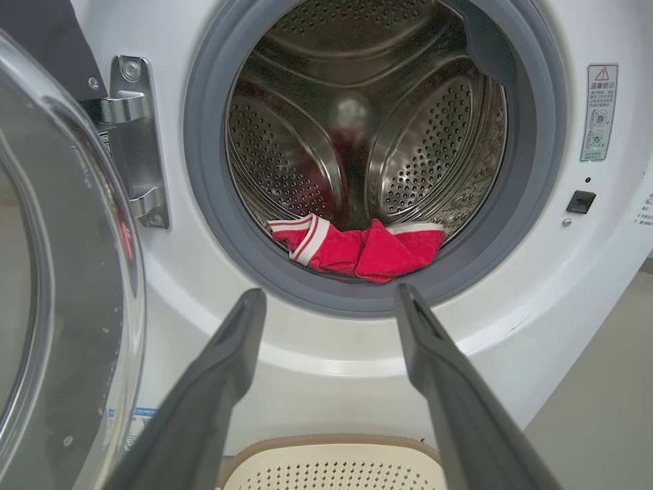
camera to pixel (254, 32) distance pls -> 0.228 meters
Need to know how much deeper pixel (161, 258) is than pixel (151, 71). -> 0.081 meters
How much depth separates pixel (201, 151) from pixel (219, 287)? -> 0.074 meters
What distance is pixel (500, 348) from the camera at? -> 0.376 meters
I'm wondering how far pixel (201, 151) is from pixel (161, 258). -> 0.117 meters
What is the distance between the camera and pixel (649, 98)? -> 0.246 meters
